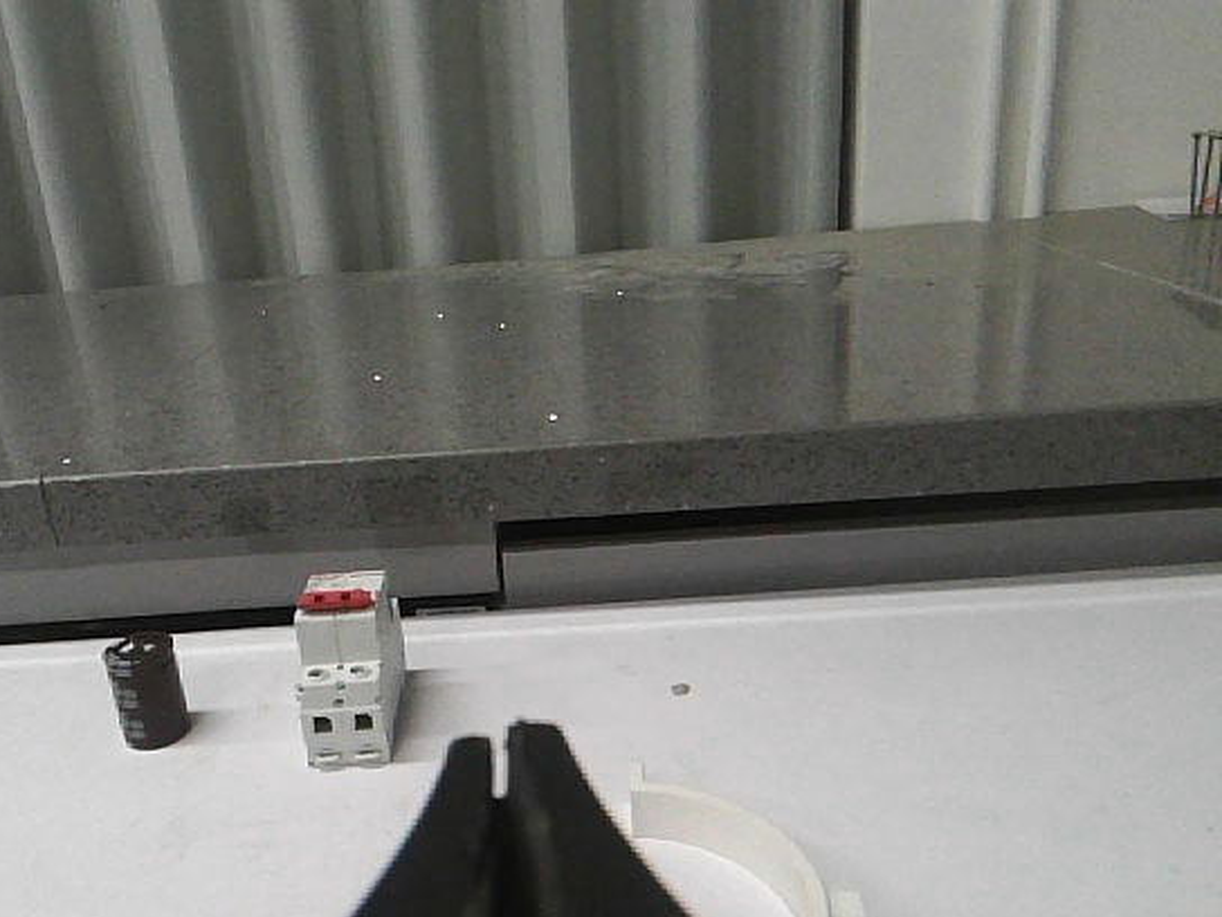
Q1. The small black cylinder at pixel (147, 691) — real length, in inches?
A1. around 2.1 inches

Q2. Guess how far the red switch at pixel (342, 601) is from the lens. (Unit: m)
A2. Roughly 0.474 meters from the viewpoint.

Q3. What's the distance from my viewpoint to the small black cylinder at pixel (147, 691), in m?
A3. Approximately 0.498 meters.

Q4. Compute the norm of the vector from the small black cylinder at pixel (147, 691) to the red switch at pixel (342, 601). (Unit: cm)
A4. Close to 10.3 centimeters.

